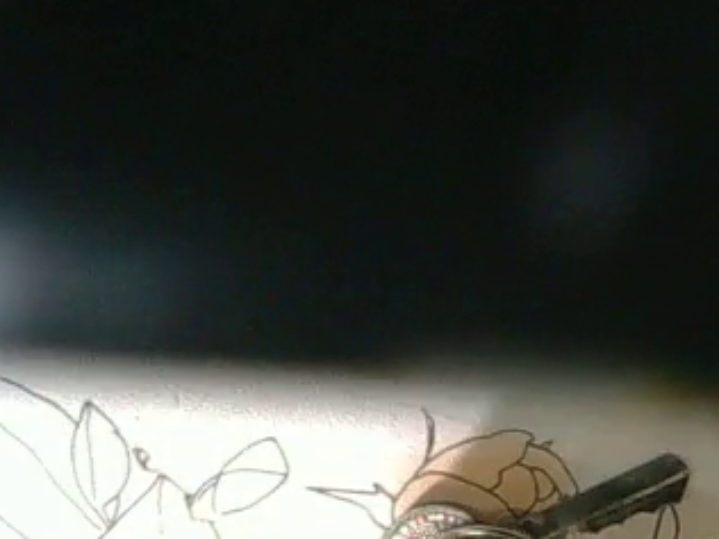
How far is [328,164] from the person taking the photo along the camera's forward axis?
3.59 inches

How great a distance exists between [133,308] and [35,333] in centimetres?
1.1

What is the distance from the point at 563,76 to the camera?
3.42 inches

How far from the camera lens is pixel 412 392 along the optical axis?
92 mm

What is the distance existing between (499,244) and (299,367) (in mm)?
24

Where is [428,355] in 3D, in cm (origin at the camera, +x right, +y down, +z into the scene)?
(0.7, 0.9, 9.2)

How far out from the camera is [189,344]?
95 mm

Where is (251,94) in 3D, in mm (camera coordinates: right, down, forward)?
(-11, -18, 92)

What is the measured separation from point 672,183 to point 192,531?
0.06 m

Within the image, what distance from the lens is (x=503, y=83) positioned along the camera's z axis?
88mm

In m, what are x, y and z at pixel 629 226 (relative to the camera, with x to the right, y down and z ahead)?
(0.027, -0.004, 0.087)

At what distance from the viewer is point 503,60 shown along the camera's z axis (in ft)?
0.29

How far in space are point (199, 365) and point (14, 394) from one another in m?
0.02

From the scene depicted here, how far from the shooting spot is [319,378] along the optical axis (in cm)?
9.3

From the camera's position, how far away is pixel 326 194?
0.09m

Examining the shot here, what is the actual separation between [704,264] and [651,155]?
12mm

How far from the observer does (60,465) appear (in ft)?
0.32
